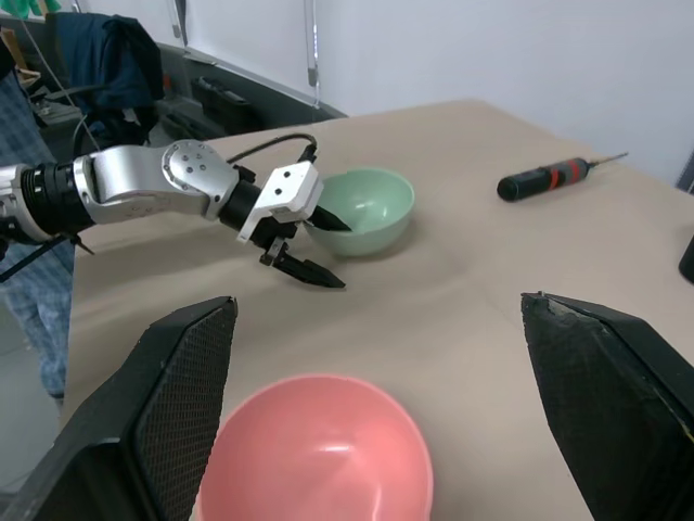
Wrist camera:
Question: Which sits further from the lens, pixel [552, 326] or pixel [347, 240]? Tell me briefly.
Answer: Depth comparison of pixel [347, 240] and pixel [552, 326]: the farther is pixel [347, 240].

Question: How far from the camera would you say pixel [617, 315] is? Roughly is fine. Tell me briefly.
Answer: In this image, the depth of pixel [617, 315] is roughly 0.08 metres.

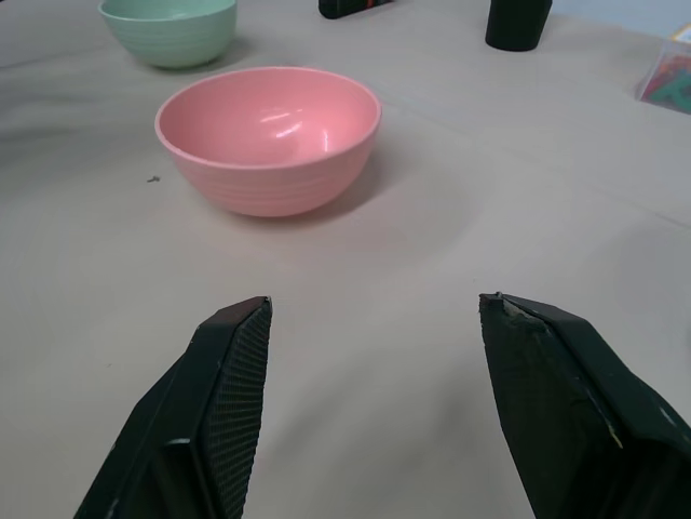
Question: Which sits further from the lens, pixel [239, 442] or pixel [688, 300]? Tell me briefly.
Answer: Depth comparison of pixel [688, 300] and pixel [239, 442]: the farther is pixel [688, 300].

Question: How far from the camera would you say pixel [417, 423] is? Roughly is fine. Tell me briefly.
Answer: In this image, the depth of pixel [417, 423] is roughly 0.17 metres.

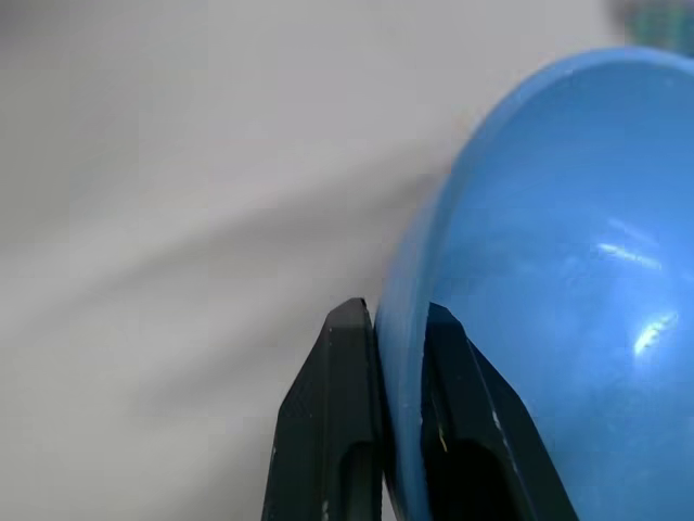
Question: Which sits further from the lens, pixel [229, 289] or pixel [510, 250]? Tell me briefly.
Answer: Depth comparison of pixel [510, 250] and pixel [229, 289]: the farther is pixel [229, 289].

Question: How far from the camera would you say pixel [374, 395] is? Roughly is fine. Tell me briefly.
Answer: In this image, the depth of pixel [374, 395] is roughly 0.06 metres.

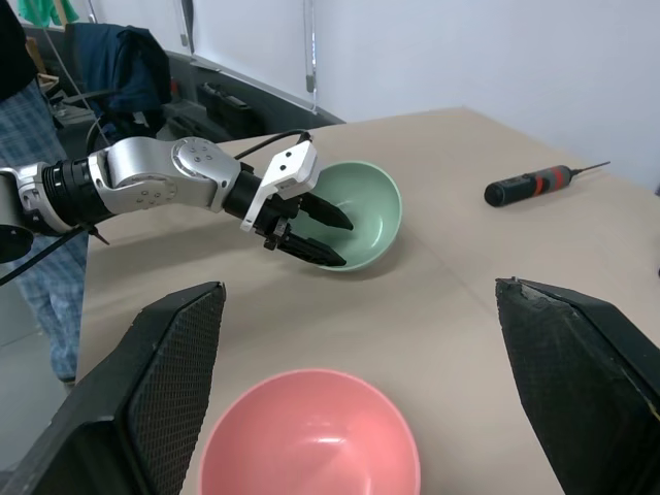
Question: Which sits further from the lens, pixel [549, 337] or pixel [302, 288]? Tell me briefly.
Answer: Depth comparison of pixel [302, 288] and pixel [549, 337]: the farther is pixel [302, 288].

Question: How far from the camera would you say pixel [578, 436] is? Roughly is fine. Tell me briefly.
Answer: In this image, the depth of pixel [578, 436] is roughly 0.07 metres.

